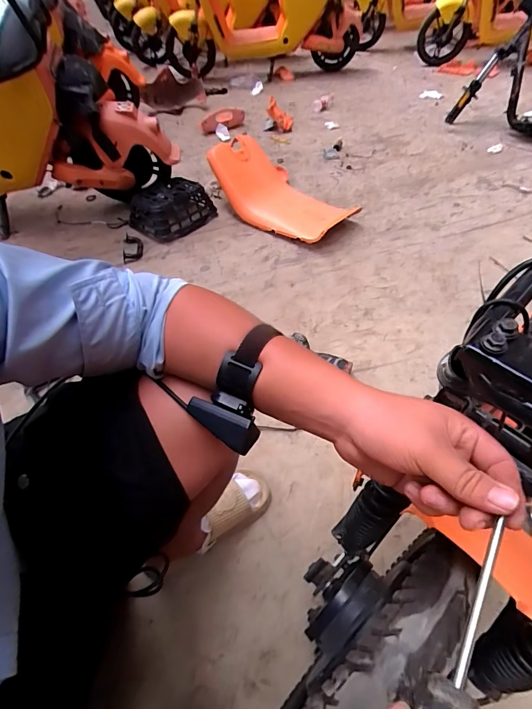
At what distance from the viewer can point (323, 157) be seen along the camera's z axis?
6.707 feet

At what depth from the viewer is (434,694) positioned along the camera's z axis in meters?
0.184

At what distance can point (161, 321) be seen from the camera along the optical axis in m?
0.353

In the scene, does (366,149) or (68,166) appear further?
(366,149)

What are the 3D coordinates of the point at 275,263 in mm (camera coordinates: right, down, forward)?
(38, -357, 1404)

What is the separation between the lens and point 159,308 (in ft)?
1.160

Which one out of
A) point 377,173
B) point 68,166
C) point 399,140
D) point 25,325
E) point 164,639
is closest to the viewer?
point 25,325

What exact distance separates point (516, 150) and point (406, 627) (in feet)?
8.690

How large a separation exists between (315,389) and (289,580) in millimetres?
571

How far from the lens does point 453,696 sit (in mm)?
182

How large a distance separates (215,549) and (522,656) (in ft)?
1.783

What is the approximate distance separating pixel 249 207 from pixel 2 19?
3.147 feet

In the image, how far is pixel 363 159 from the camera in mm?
2035

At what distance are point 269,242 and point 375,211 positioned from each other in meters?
0.541

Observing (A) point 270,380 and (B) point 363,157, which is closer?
(A) point 270,380

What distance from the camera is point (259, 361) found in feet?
1.075

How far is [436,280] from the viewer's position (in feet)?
4.323

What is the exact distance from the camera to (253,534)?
0.767 meters

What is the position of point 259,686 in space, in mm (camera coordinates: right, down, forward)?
(-11, 574, 622)

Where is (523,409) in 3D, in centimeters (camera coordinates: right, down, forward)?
(16.9, 3.6, 23.6)

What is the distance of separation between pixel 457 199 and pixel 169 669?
2006 mm

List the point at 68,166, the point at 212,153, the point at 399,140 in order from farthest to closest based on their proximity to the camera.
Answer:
the point at 399,140 > the point at 212,153 > the point at 68,166

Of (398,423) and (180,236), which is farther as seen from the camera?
(180,236)
